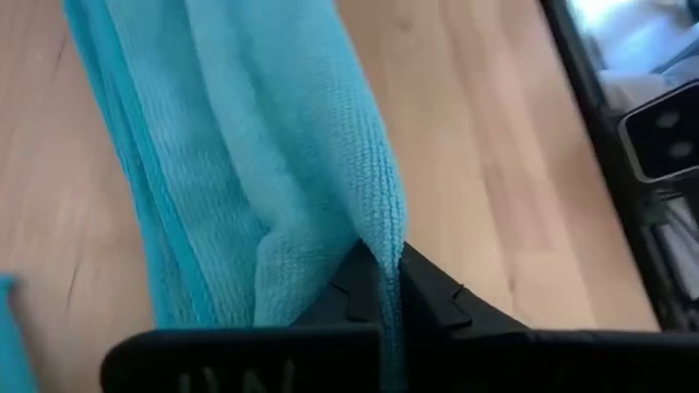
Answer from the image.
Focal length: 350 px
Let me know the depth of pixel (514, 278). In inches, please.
6.3 inches
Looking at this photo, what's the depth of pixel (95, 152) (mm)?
116 millimeters
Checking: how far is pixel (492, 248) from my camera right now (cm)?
16.2 centimeters
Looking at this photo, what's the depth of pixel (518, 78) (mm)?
219 millimeters
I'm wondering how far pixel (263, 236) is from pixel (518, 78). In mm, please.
189 millimeters
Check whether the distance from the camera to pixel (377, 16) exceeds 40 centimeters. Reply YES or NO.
NO
